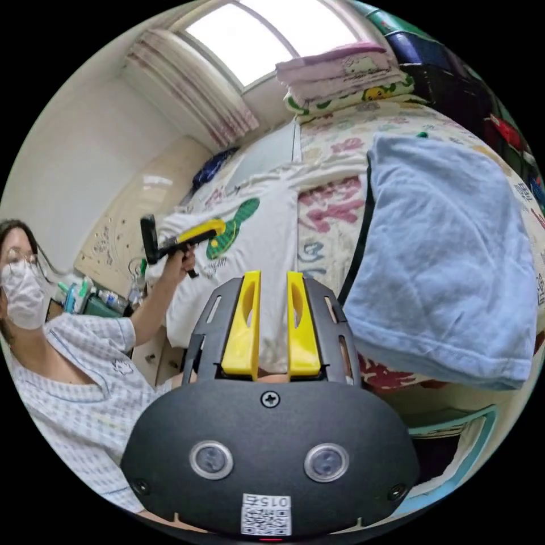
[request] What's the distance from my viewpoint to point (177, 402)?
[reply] 0.041 meters.
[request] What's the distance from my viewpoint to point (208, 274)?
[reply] 0.690 meters.
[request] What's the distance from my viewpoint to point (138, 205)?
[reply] 1.499 meters.
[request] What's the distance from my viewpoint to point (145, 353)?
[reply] 1.023 meters.
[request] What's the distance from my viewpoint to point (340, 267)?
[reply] 0.396 meters.
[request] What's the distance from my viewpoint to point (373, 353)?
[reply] 0.233 meters.
